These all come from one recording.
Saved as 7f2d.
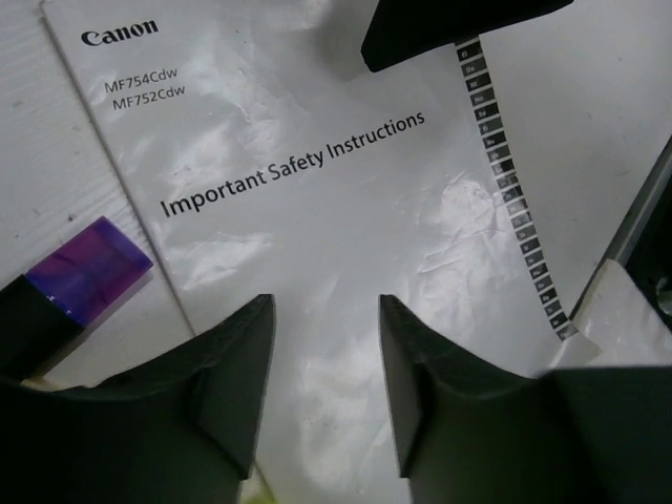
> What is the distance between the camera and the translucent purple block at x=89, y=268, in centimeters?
The depth is 14.1 centimetres.
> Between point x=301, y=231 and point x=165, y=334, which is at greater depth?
It would be point x=301, y=231.
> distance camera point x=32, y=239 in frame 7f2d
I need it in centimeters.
14.9 centimetres from the camera.
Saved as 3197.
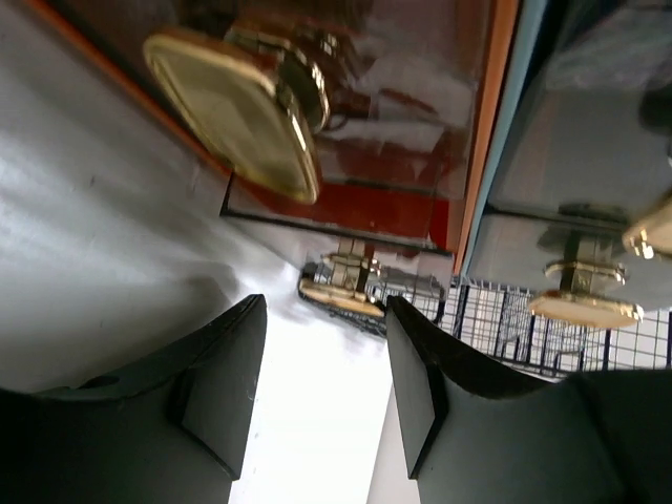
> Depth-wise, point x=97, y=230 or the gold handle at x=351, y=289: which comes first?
Pretty sure it's point x=97, y=230.
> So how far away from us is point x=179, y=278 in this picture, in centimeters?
About 11.8 centimetres.
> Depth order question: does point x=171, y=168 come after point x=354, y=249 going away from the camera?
no
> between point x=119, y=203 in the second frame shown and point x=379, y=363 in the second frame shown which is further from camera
point x=379, y=363 in the second frame shown
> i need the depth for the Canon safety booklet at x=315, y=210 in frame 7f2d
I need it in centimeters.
It's 20.1 centimetres away.
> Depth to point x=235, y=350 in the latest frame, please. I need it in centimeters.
Approximately 10.7 centimetres.
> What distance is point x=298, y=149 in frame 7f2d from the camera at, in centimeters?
20.3 centimetres, roughly.
